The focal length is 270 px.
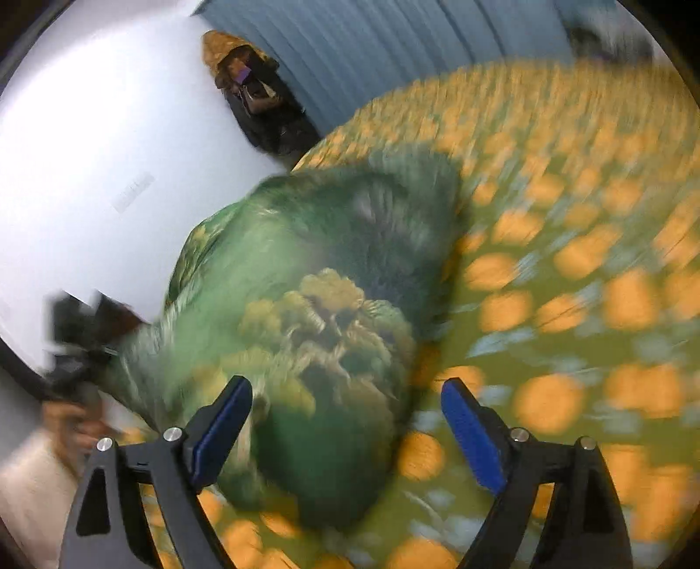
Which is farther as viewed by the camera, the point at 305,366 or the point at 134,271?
the point at 134,271

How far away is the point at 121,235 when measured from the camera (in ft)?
3.708

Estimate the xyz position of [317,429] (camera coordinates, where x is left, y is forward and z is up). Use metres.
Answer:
(0.014, 0.121, -0.063)

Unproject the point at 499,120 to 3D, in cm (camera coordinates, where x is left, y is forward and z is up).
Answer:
(-29.6, 36.3, 34.8)

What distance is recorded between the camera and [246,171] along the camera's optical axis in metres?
1.856

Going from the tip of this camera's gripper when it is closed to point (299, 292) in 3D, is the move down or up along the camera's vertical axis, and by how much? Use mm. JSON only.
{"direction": "up", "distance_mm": 42}

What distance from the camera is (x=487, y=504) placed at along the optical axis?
0.092 meters

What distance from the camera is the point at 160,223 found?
1.338 metres

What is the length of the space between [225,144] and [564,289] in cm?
223.6

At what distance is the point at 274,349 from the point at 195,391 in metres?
0.057

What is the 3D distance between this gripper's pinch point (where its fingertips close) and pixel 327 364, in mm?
12

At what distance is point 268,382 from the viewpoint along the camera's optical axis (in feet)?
0.422

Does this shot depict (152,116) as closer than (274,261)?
No

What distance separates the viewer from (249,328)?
14.7 centimetres

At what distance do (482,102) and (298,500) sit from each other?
80.7 centimetres

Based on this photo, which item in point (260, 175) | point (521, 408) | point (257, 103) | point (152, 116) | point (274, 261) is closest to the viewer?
point (521, 408)

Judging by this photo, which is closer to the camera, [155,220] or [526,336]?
[526,336]

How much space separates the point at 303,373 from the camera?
0.429 feet

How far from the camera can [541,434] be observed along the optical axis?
0.324ft

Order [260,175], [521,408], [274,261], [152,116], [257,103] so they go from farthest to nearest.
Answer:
[260,175]
[257,103]
[152,116]
[274,261]
[521,408]

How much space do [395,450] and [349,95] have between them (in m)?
2.384

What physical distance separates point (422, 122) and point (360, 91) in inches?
66.40

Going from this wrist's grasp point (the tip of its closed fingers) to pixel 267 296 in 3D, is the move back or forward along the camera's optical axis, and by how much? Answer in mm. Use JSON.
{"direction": "forward", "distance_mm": 25}

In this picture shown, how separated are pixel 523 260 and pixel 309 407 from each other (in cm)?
18.6

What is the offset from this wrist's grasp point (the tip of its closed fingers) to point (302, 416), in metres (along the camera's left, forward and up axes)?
(0.023, -0.006, -0.020)

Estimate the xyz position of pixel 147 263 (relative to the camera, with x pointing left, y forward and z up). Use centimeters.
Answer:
(119.7, 128.5, 23.2)

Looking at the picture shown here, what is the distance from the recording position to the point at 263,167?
1.976m
